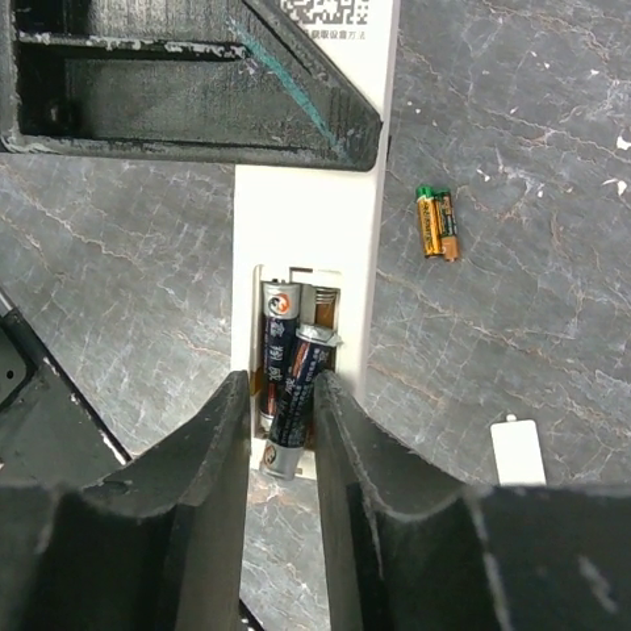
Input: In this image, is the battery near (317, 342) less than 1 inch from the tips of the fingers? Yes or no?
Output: yes
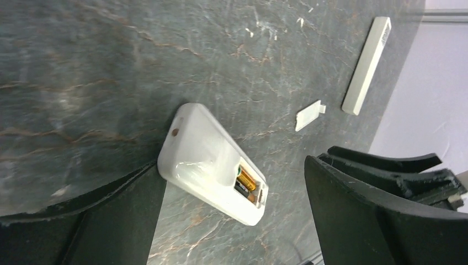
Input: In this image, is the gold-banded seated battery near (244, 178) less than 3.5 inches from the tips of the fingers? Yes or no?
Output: yes
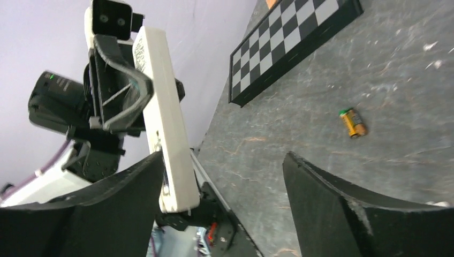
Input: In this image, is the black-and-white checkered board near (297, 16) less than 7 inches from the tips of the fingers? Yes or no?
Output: no
